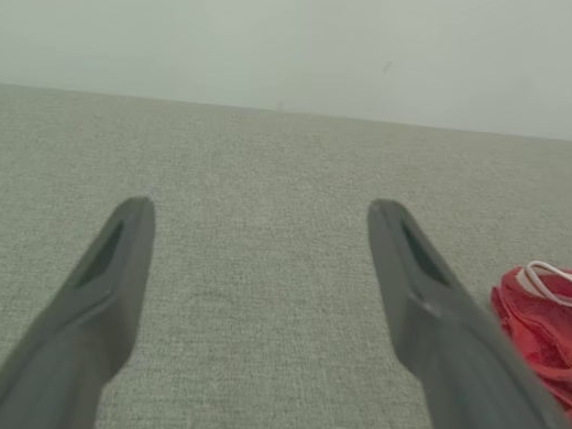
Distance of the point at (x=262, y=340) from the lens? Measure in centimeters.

Roughly 23.5 centimeters.

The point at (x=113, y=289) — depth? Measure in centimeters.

Estimated at 8.1 centimeters.

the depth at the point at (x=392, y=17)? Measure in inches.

I'd say 24.1 inches.

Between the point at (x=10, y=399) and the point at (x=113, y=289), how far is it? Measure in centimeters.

About 2.2 centimeters.

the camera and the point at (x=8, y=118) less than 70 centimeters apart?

yes

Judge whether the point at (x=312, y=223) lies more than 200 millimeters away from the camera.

yes

